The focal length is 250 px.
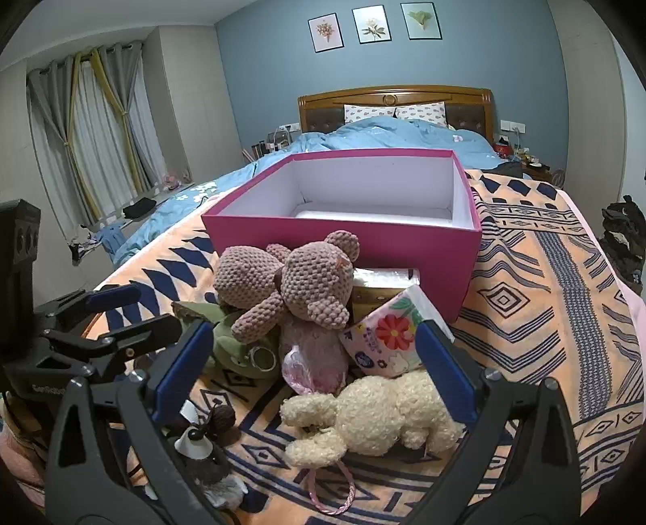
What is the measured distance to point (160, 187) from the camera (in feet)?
6.576

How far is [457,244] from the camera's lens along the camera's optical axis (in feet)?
0.495

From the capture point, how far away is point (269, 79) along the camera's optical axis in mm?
1883

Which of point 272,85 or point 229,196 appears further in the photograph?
point 272,85

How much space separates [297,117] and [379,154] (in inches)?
79.69

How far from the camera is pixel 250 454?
0.431 ft

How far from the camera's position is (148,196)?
1.889m

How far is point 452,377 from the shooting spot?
70 millimetres

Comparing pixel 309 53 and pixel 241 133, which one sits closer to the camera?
pixel 309 53

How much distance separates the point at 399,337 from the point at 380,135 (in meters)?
1.387

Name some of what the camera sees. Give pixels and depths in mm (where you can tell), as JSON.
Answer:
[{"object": "flowered tissue pack", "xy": [388, 343], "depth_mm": 146}, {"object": "pink crocheted bear", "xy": [290, 283], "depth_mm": 153}, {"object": "green plush", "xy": [229, 347], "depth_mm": 164}, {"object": "open pink box", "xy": [363, 246], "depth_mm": 184}, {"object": "cream plush", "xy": [375, 411], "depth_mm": 111}, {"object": "brown-and-white knitted toy", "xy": [206, 444]}]

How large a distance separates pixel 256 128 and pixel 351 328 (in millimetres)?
2528

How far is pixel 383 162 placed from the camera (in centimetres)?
34.1

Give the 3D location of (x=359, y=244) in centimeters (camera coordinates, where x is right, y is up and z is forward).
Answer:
(3.4, 0.7, 18.4)

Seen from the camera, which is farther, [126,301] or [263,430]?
[126,301]

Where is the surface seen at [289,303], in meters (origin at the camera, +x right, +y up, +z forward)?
(-0.015, -0.032, 0.155)

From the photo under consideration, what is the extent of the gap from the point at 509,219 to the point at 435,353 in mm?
337

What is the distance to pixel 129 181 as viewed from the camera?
1759 mm
